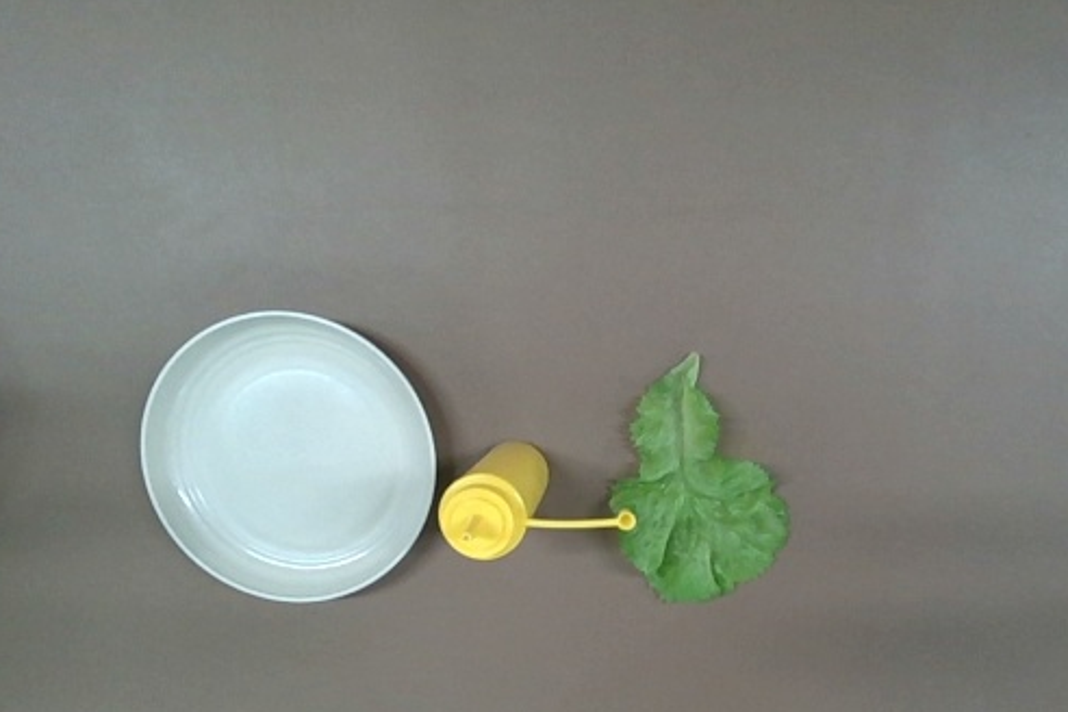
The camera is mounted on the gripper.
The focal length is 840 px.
If the robot grabbed at the view's centre and missed the leaf, which way should the next attempt move, left or right?
right
To move the leaf farther from the middle of the picture, which way would it have to go, right or left?
right
